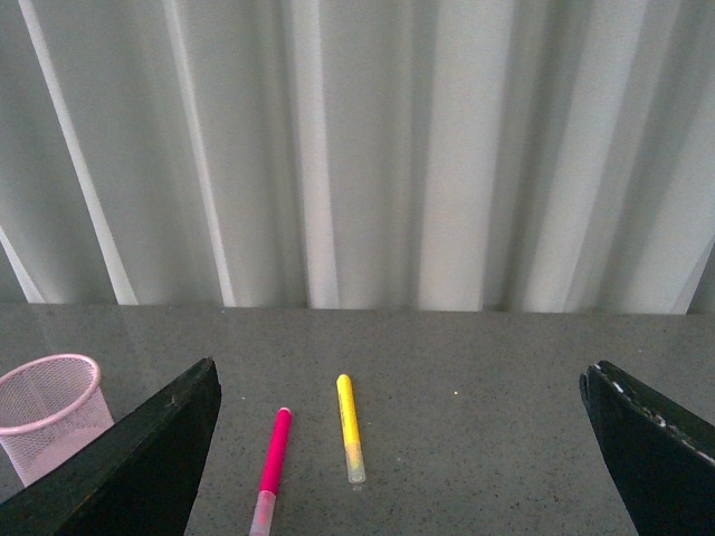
**From the jaws, how far left or right is the pink pen?
(A) left 8.7 cm
(B) right 8.7 cm**
A

**From the jaws, how far left or right is the cup?
(A) right 24.9 cm
(B) left 24.9 cm**
B

**From the jaws, how far left or right is the yellow marker, in cm?**
left 1.7 cm

**At what distance from the camera does the yellow marker appear?
(A) 44.4 cm
(B) 84.4 cm
(C) 12.3 cm
(D) 23.4 cm**
A

